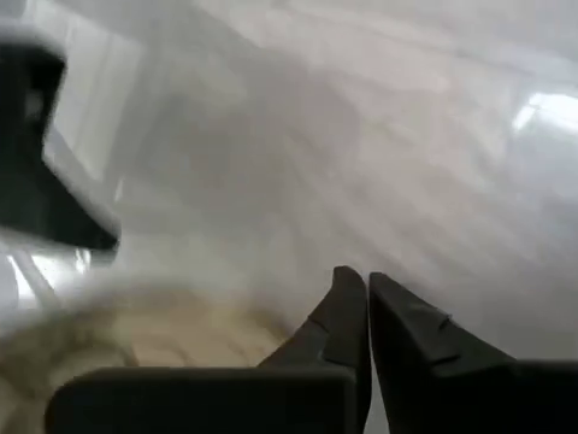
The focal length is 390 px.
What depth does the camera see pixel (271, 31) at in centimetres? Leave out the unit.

14.8

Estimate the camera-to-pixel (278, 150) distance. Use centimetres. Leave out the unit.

14.0

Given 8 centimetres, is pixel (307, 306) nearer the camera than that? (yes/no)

no

